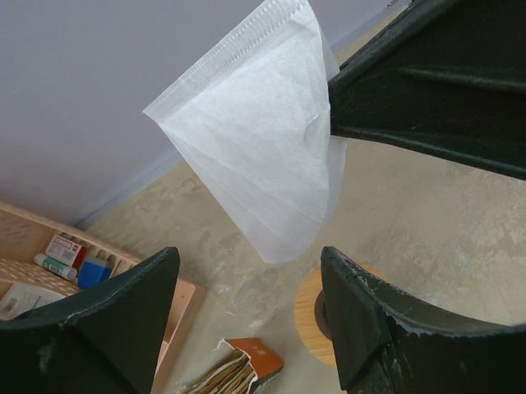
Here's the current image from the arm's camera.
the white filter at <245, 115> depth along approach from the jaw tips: 2.5 centimetres
